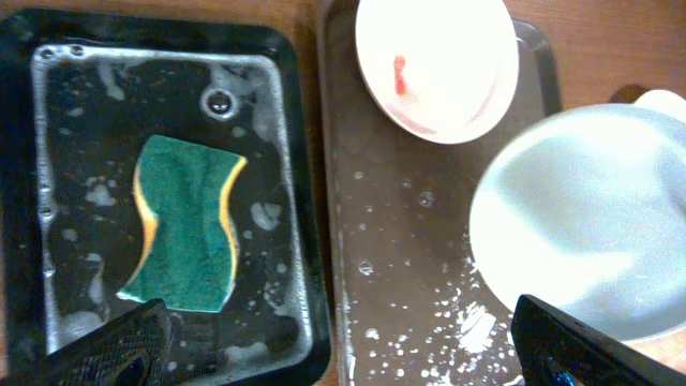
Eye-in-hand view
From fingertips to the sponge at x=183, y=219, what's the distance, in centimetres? 20.7 centimetres from the fingertips.
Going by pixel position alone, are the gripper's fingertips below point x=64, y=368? No.
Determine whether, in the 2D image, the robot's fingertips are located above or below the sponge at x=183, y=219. The robot's fingertips appear below the sponge at x=183, y=219 in the 2D image.
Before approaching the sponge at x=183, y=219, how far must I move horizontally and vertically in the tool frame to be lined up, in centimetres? Shift 12.2 centimetres left and 6.0 centimetres down.
